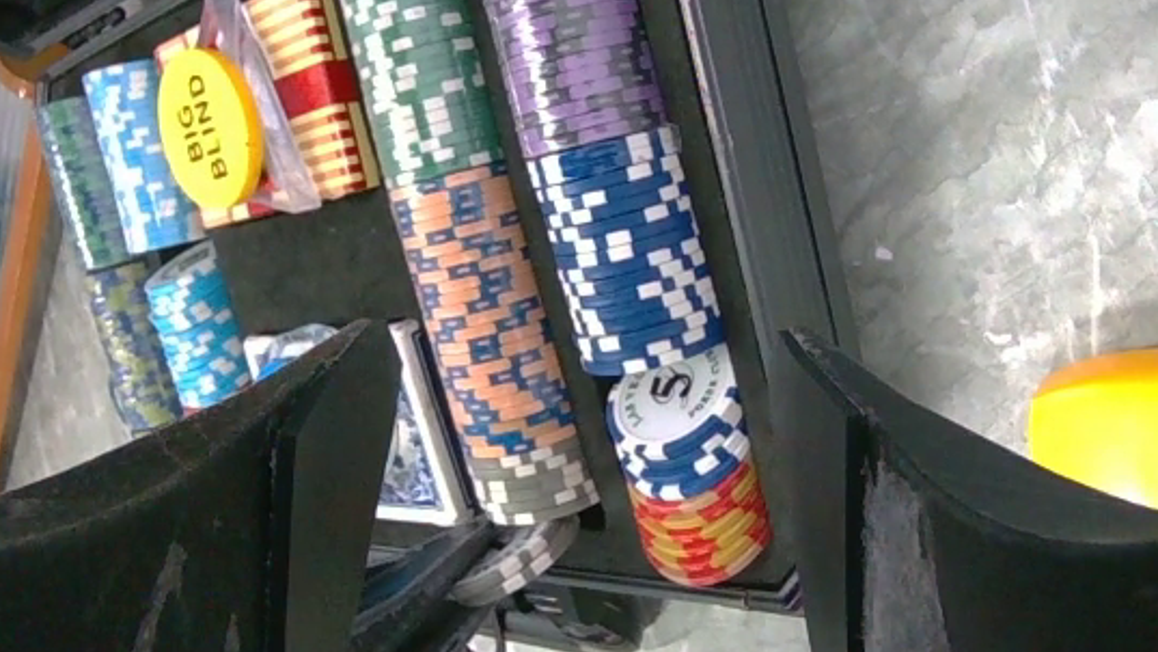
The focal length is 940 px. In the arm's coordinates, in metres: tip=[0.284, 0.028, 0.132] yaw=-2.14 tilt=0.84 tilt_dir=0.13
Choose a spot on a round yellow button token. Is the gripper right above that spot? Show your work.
Round yellow button token: pixel (210, 126)
Spot straight below the gripper: (875, 195)
Gap right in the image ≈ -0.179 m
Gap up in the image ≈ 0.013 m
Image right, in the arm's axes = (cos(yaw), sin(yaw)) = (cos(-2.14), sin(-2.14)) = (-0.539, -0.842)
Image up, in the arm's axes = (-sin(yaw), cos(yaw)) = (0.842, -0.539)
Move = gap right * image right + gap up * image up = -0.179 * (-0.539, -0.842) + 0.013 * (0.842, -0.539) = (0.107, 0.144) m
Target = tip + move = (0.284, 0.028) + (0.107, 0.144) = (0.391, 0.172) m
Length of the move = sqrt(0.107^2 + 0.144^2) = 0.179 m
Lined up (within 0.02 m)? 0.179 >= 0.02, so no
